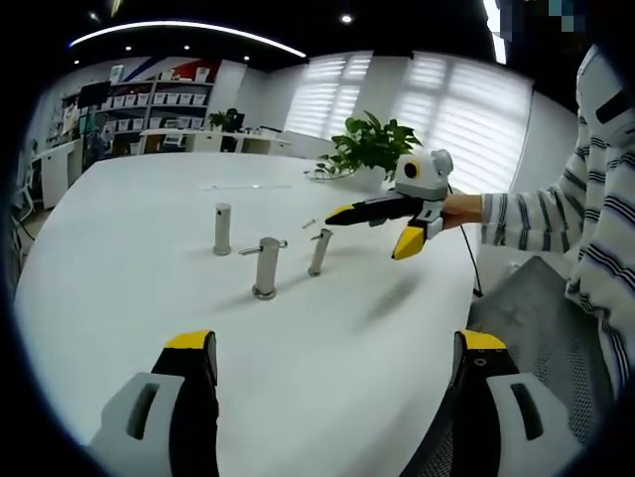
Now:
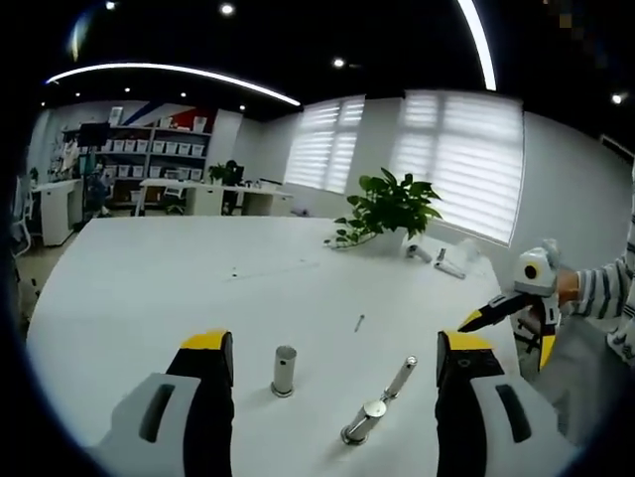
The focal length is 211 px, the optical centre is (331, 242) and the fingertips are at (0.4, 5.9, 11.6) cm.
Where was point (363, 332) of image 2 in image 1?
[311, 230]
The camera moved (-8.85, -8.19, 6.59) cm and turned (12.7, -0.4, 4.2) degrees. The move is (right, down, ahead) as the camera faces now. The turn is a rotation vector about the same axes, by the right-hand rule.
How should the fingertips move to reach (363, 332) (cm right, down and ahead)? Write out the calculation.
Same point in image 1: (311, 230)
Lens distortion: too large to triangulate
Depth ≈ 32.8 cm
Right of the camera ≈ 5.3 cm
Down from the camera ≈ 14.9 cm
From the fingertips = (right, down, depth) − fingertips = (5.3, 14.9, 32.8) − (0.4, 5.9, 11.6) = (4.9, 9.0, 21.2) cm
If I closed now, would that point be between the fingertips? no
